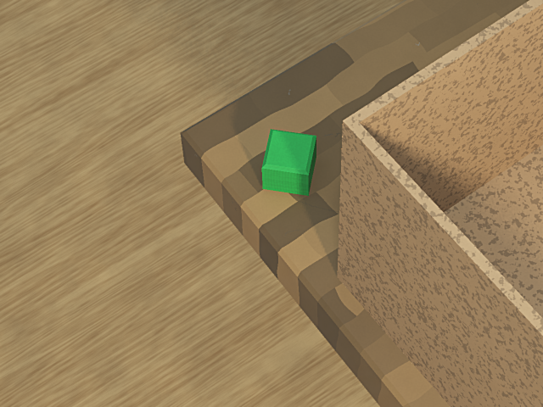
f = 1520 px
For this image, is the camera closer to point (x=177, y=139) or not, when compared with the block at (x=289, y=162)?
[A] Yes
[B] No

B

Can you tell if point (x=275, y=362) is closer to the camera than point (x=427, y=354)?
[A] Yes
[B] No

B

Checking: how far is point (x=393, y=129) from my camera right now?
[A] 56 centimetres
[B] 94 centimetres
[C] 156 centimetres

A

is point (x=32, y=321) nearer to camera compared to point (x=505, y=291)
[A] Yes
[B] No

B

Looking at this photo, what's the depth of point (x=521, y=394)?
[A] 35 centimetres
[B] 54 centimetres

B

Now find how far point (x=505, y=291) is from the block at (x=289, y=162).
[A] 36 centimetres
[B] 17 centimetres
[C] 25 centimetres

B

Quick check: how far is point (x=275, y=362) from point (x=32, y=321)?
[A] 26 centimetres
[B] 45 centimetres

A

